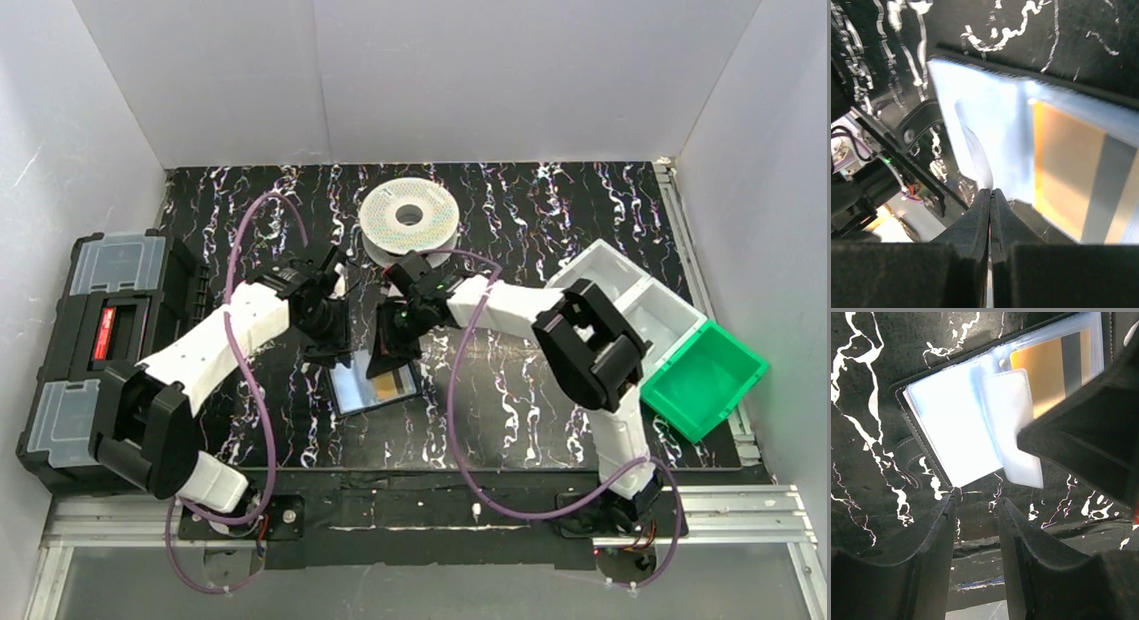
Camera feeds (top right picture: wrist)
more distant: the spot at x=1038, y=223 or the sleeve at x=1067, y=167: The spot at x=1038, y=223.
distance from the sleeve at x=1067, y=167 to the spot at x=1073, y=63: 2.0 in.
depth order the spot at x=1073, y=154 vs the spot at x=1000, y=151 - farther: The spot at x=1000, y=151.
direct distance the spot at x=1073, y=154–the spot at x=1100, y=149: 0.6 in.
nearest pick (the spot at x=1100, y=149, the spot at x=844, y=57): The spot at x=1100, y=149.
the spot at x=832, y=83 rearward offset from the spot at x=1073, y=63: 10.4 in.
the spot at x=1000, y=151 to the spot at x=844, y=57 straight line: 9.3 in.
